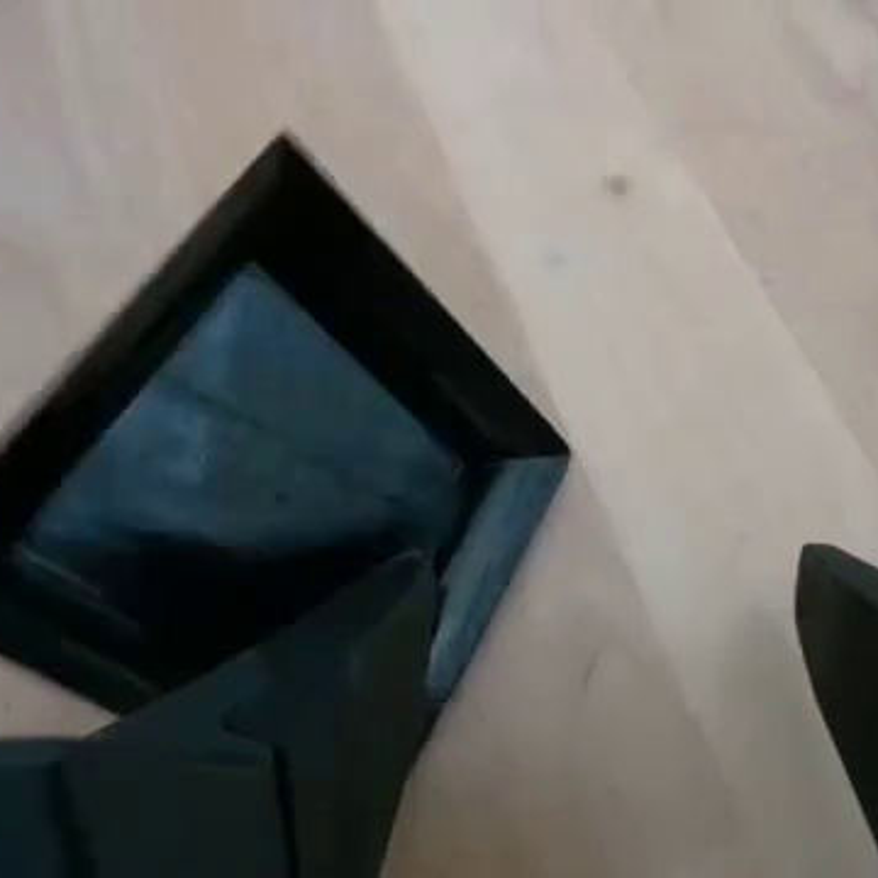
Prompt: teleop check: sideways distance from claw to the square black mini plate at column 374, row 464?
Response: 36 mm to the left

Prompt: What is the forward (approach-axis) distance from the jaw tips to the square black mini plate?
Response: approximately 21 mm

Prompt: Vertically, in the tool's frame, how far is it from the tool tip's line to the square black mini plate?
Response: 8 mm up

